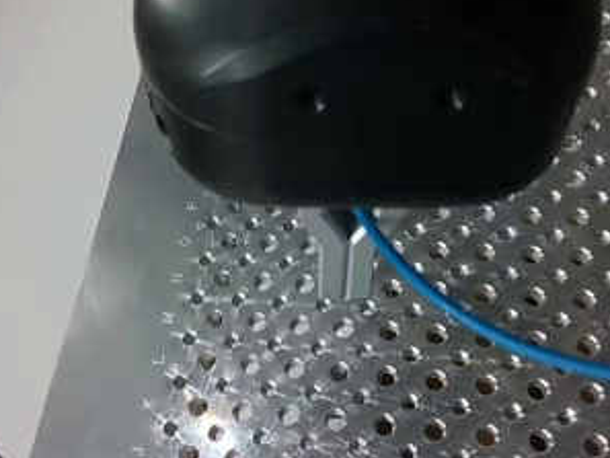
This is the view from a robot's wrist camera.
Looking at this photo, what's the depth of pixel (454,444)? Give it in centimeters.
25.0 centimeters
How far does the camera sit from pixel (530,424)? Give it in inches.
9.8 inches
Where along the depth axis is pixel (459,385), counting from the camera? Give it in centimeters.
26.0 centimeters
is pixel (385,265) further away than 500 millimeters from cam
no
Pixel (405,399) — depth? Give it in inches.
10.3 inches
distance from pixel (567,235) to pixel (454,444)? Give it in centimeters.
10.9 centimeters
